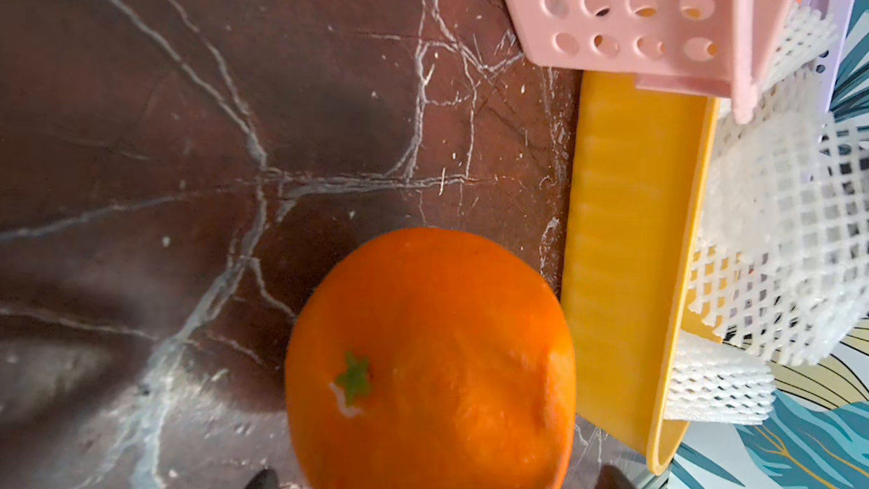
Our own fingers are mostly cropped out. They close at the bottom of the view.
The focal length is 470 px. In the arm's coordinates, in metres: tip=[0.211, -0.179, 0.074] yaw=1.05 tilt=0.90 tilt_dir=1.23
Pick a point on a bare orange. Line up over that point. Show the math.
Bare orange: at (428, 397)
Where the gripper would land: (436, 486)
Gap right in the image ≈ 0.002 m
Gap up in the image ≈ 0.017 m
Image right, in the arm's axes = (cos(yaw), sin(yaw)) = (cos(1.05), sin(1.05)) = (0.498, 0.867)
Image up, in the arm's axes = (-sin(yaw), cos(yaw)) = (-0.867, 0.498)
Move = gap right × image right + gap up × image up = 0.002 × (0.498, 0.867) + 0.017 × (-0.867, 0.498) = (-0.014, 0.010) m
Goal = tip + move = (0.211, -0.179) + (-0.014, 0.010) = (0.197, -0.169) m
Distance to move = √((-0.014)² + 0.010²) = 0.017 m
Lined up before moving (within 0.02 m)? 0.017 < 0.02, so yes
